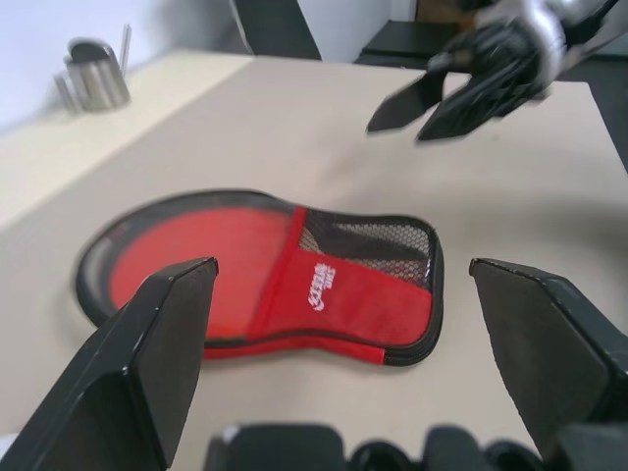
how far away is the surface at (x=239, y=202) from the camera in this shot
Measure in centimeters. 36.8 centimeters
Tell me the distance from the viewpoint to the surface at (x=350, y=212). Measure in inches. 13.8 inches
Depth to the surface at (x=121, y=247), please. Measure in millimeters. 322 millimeters
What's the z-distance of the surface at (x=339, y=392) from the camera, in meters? 0.219 meters
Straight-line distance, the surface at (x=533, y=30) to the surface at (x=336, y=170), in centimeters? 21.5 centimeters
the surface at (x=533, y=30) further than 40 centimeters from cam no
